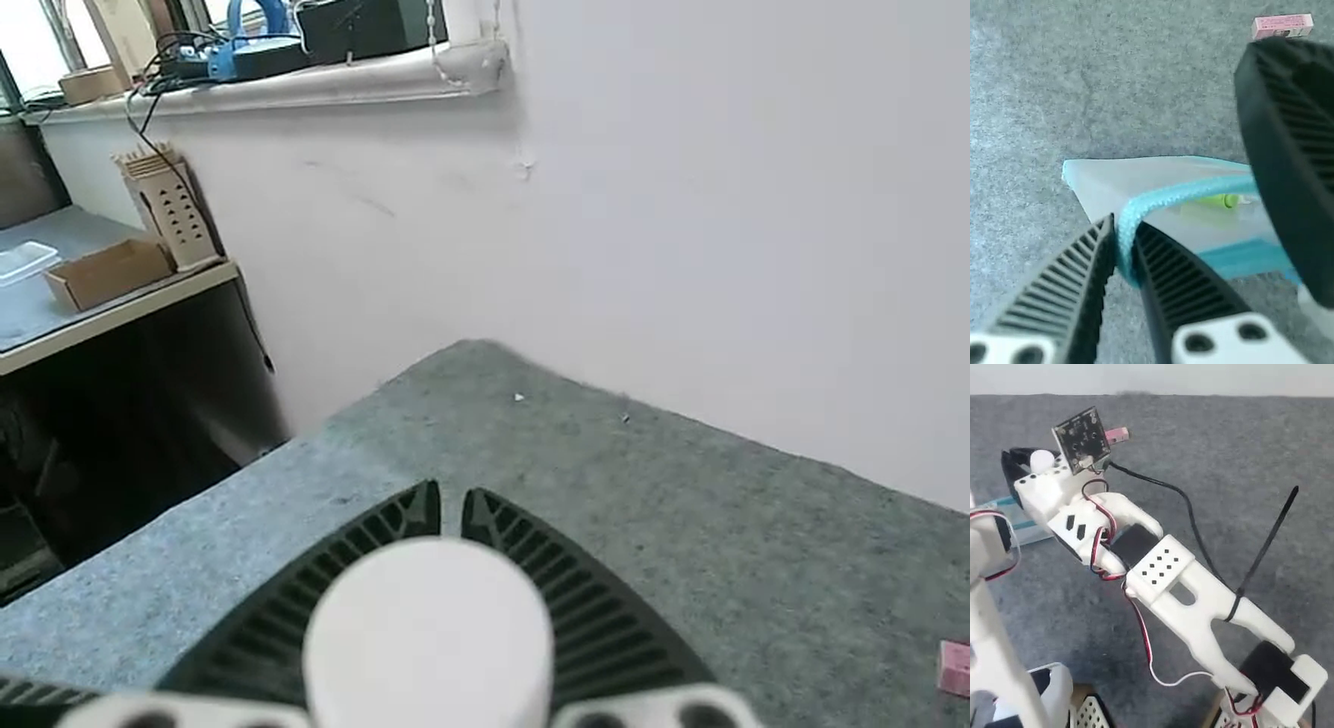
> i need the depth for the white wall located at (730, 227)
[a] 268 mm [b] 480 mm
b
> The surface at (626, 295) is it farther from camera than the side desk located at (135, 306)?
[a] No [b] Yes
a
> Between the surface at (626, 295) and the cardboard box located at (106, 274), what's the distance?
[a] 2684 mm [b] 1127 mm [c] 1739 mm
b
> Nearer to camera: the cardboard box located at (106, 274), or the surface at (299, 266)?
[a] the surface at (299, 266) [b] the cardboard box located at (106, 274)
a
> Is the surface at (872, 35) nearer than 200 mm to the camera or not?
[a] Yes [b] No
b
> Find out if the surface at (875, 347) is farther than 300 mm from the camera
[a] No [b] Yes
b
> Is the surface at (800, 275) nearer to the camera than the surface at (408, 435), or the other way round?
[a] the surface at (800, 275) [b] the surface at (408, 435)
a
